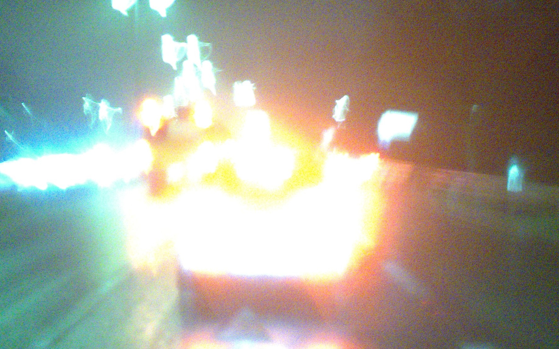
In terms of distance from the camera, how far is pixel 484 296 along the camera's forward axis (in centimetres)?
1132

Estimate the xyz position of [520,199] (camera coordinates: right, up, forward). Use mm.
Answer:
(5574, -572, 24473)

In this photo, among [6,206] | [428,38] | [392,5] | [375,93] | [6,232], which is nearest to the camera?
[6,232]

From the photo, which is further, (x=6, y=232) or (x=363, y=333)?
(x=6, y=232)

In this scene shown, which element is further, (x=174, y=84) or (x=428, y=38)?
(x=174, y=84)

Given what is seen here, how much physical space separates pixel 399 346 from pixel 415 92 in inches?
1848

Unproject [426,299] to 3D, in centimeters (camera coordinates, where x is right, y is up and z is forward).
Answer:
(152, -128, 1095)

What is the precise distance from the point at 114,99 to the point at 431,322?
161ft

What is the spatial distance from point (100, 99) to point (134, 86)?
1.95 metres

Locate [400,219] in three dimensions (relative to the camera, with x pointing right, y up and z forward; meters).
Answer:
(6.24, -2.33, 54.51)

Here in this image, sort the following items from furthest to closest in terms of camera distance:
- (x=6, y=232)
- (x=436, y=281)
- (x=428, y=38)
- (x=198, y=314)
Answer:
(x=428, y=38)
(x=6, y=232)
(x=436, y=281)
(x=198, y=314)

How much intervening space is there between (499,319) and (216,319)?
259cm

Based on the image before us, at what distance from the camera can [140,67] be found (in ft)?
188

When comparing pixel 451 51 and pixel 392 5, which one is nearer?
pixel 451 51

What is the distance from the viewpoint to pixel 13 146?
89.4 feet

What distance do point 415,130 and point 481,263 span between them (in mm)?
40539

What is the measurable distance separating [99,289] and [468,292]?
4.00 metres

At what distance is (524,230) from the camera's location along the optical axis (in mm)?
21013

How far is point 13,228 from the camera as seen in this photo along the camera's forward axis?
19683 millimetres

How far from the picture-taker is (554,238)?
18.9 meters

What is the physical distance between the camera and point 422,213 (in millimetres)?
54648

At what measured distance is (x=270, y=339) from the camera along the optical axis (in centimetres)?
863

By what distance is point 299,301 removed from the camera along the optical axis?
978 centimetres
